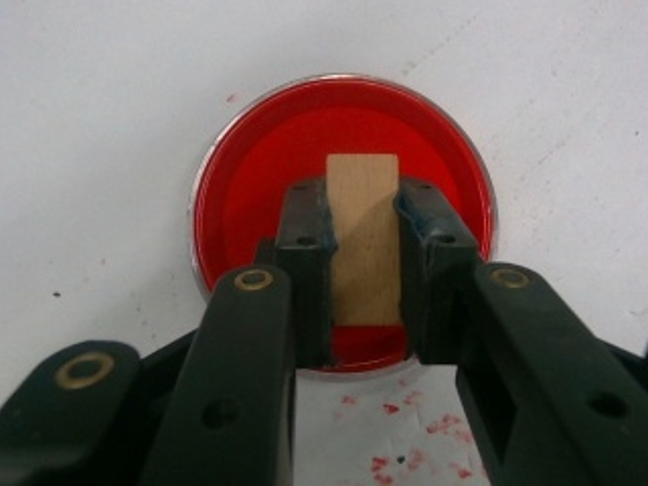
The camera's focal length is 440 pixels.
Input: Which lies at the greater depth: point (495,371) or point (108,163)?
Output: Point (108,163)
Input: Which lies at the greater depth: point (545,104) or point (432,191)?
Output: Point (545,104)
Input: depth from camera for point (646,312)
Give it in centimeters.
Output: 12.1 centimeters
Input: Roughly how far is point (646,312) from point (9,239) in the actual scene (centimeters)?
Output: 18.4 centimeters
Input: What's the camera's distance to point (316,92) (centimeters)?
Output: 11.5 centimeters
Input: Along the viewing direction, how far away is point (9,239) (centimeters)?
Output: 12.9 centimeters
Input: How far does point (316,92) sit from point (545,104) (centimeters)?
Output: 6.8 centimeters
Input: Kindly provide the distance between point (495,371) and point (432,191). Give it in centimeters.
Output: 4.2 centimeters
